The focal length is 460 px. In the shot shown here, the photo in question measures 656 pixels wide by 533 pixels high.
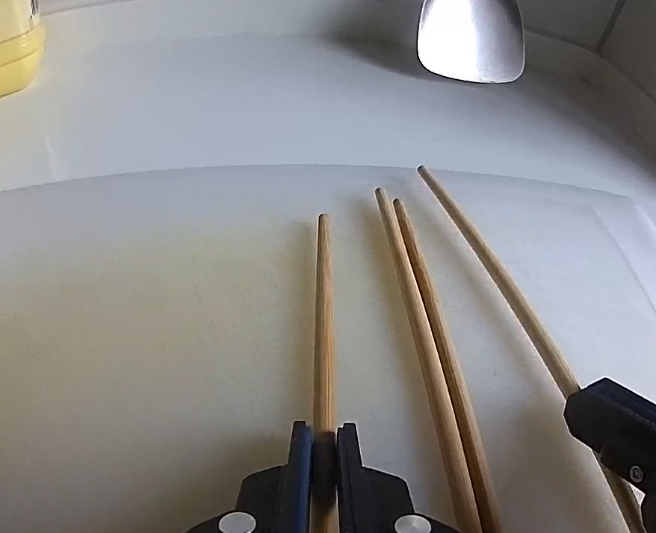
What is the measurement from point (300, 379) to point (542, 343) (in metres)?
0.094

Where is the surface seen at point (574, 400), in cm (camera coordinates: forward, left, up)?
(13.2, -8.2, -4.2)

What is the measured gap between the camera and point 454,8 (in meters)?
0.294

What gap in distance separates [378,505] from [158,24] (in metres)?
0.369

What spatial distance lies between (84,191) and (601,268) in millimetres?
249

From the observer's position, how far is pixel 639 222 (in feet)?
0.801

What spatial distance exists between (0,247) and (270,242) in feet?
0.383

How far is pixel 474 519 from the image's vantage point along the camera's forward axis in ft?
0.376

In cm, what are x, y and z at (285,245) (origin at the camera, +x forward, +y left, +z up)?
(17.6, 1.6, 0.8)

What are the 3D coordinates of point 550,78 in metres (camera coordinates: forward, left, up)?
(0.408, -0.227, 0.200)

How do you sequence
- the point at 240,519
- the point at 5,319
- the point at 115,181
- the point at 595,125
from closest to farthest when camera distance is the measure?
the point at 240,519
the point at 5,319
the point at 115,181
the point at 595,125

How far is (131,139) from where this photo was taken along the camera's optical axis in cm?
22.9

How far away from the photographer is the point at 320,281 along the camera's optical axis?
0.161 m

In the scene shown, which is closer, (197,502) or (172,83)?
(197,502)

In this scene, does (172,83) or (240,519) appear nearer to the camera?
(240,519)

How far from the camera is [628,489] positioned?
120 mm

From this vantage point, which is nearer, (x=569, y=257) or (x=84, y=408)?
(x=84, y=408)

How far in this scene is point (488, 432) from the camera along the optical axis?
13.7 cm

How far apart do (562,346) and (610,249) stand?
88 millimetres

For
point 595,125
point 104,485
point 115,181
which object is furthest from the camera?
point 595,125

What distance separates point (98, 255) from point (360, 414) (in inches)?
4.47

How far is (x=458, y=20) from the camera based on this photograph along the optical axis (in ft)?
0.985

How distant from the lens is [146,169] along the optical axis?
0.697 ft
